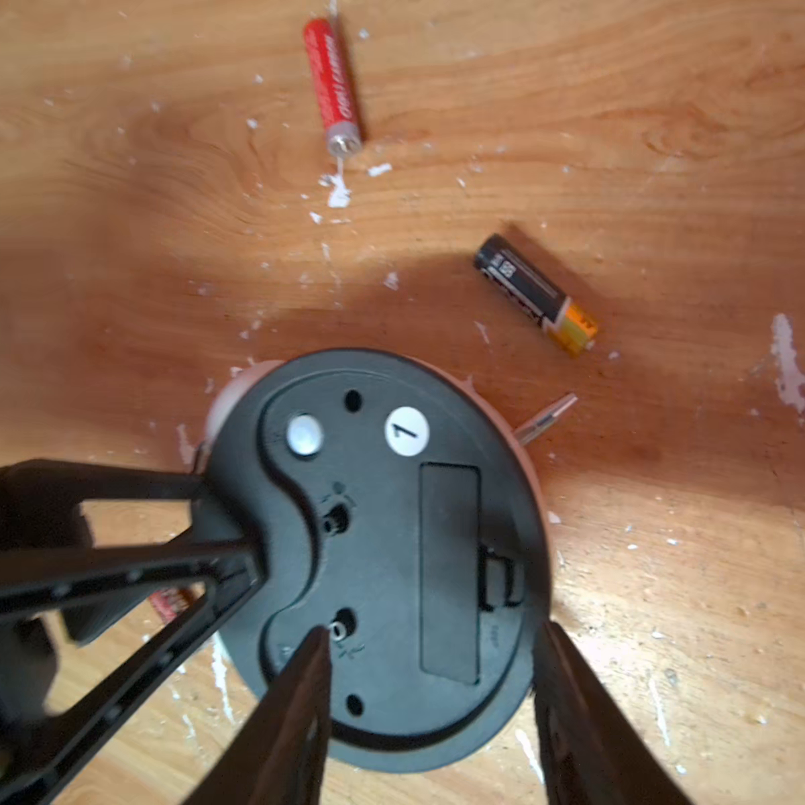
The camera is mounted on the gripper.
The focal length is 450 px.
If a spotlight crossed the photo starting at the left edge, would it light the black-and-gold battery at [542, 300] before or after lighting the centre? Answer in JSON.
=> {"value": "after"}
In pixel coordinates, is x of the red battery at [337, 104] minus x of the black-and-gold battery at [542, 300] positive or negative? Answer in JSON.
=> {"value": "negative"}
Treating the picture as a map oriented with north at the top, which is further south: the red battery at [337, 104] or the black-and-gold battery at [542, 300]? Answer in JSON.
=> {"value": "the black-and-gold battery"}
